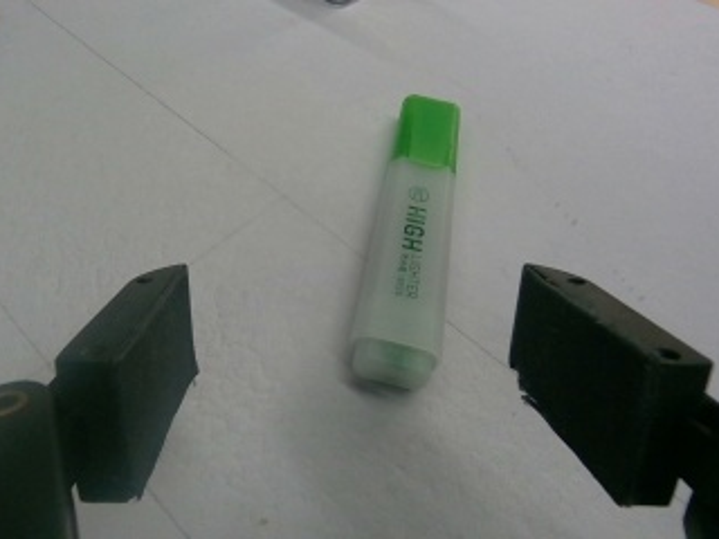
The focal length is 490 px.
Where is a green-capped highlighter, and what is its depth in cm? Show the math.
Position in the image: (412, 259)
Edge pixels: (369, 236), (448, 249)
Size in the image = sqrt((448 - 369)**2 + (249 - 236)**2) = 80 px
True size ~ 2.5 cm
Depth = focal length * true size / size in the image = 490 * 2.5 / 80 = 15.3 cm
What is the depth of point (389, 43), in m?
0.24
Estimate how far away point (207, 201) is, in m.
0.17
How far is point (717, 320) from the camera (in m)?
0.16
